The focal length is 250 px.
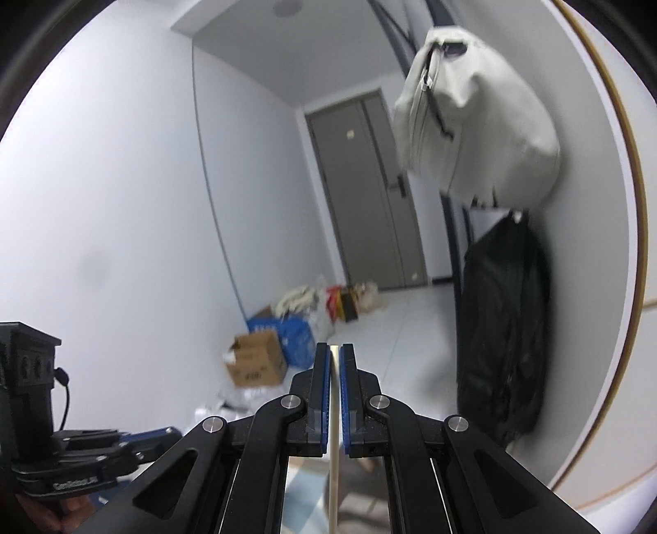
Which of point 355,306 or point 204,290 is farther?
point 355,306

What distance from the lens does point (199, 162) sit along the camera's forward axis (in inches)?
44.97

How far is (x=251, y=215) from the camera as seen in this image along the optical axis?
1.547 m

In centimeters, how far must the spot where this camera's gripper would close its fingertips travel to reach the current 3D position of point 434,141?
26.3

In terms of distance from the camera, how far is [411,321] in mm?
1742

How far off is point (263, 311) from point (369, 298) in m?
0.883

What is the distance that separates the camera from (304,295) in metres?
1.506

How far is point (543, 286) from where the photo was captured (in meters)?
0.285

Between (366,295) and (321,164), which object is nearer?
(366,295)

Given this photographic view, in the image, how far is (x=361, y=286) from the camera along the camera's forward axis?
7.078 feet

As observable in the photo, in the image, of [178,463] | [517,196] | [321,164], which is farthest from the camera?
[321,164]

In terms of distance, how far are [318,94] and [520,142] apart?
267.4 centimetres

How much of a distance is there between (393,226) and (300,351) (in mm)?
1521

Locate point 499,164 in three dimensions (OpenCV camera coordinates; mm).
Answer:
(192, -142, 226)

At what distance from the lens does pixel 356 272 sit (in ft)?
8.654

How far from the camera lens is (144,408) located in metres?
0.728

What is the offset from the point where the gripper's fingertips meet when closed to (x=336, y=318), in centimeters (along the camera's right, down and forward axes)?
(0.0, 22.9, 192.2)

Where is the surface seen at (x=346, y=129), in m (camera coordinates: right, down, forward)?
(0.106, -1.530, 2.151)

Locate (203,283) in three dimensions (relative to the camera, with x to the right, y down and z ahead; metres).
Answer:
(-0.665, -0.009, 1.146)

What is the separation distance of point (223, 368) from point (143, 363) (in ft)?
1.507

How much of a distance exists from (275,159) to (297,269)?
0.931 metres

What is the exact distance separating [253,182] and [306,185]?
0.779 meters

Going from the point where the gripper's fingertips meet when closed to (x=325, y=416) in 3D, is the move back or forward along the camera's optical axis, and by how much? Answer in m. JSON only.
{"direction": "back", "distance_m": 0.055}

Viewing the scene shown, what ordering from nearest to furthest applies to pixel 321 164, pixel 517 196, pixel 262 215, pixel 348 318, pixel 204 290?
pixel 517 196
pixel 204 290
pixel 262 215
pixel 348 318
pixel 321 164

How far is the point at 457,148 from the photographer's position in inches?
9.58

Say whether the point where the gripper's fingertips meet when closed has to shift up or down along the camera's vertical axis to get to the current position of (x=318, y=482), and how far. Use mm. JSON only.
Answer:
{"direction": "down", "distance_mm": 286}

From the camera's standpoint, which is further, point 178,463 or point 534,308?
point 534,308
